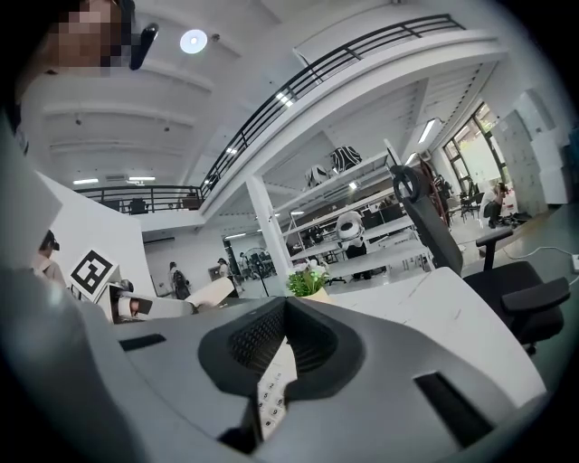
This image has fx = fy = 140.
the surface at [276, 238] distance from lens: 88.9 in
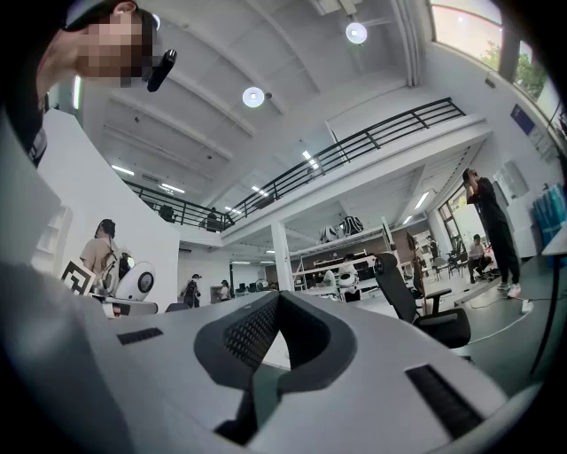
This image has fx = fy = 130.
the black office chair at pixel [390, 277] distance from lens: 34.5 in
